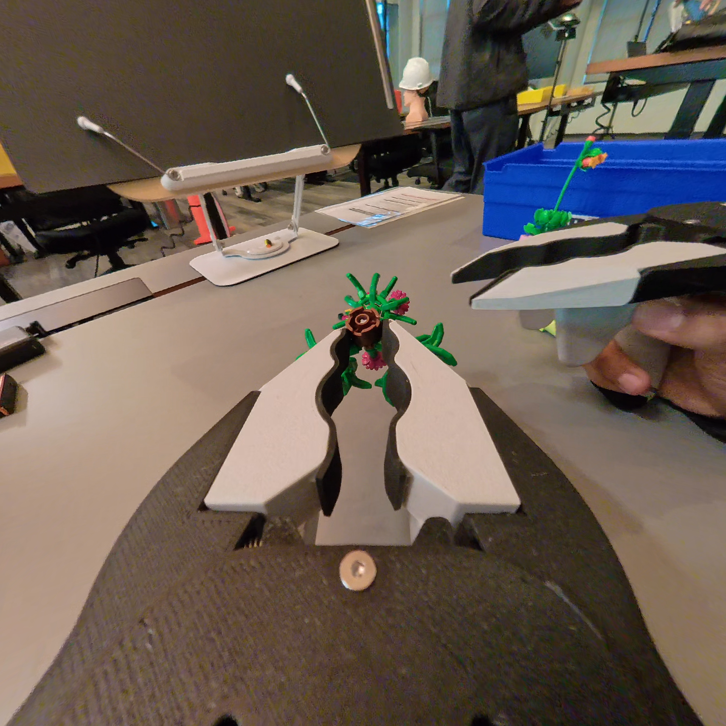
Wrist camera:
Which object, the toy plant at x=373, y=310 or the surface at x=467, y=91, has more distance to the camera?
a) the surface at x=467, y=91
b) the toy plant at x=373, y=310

a) the surface at x=467, y=91

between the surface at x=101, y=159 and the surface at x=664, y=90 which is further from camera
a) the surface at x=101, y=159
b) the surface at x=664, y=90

b) the surface at x=664, y=90

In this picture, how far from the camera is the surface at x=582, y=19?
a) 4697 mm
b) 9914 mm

a) 4697 mm

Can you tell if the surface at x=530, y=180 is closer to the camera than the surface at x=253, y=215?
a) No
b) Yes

b) Yes

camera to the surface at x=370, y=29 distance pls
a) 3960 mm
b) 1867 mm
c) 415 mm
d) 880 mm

c) 415 mm

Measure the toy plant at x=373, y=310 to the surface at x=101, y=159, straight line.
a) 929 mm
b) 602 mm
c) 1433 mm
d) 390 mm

d) 390 mm

